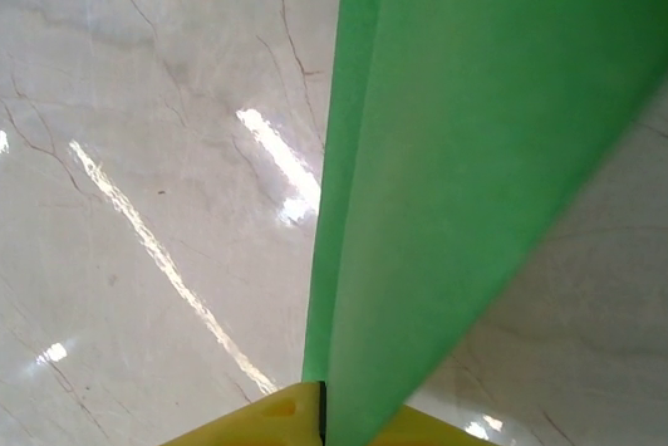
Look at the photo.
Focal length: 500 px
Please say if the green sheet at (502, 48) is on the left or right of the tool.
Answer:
right
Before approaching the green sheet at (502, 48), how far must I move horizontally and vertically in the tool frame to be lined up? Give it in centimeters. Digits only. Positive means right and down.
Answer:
2.6, -6.4
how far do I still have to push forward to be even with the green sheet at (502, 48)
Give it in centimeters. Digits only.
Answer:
1.1
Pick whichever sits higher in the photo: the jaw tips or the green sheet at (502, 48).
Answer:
the green sheet at (502, 48)
